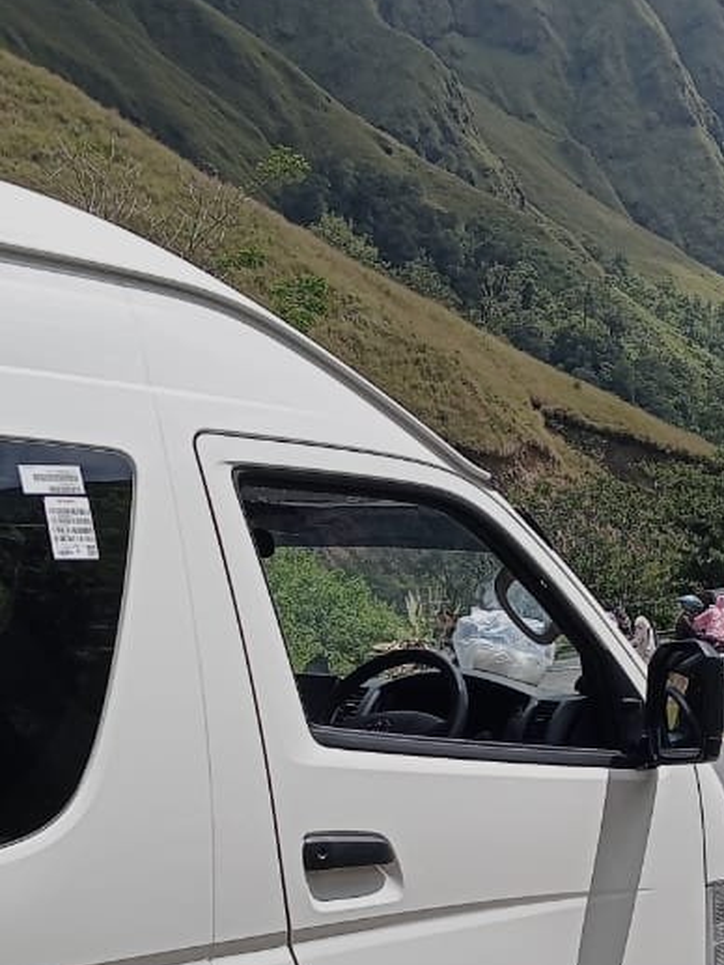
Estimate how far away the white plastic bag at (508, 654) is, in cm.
401.6
